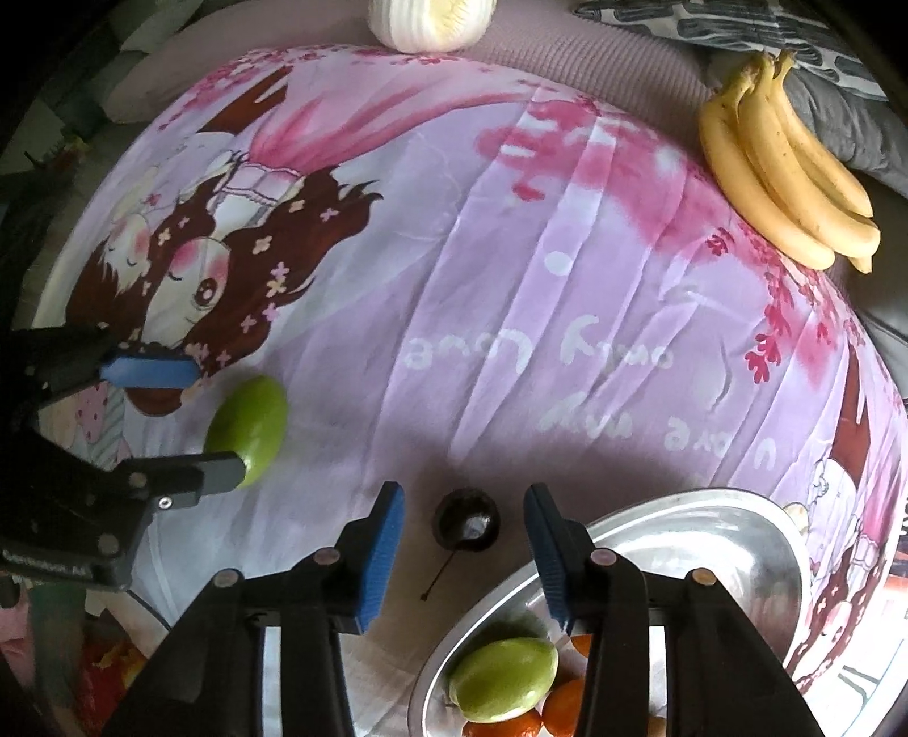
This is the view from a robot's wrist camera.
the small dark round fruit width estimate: 2.7 centimeters
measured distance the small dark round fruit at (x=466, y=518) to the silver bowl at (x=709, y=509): 10.7 centimeters
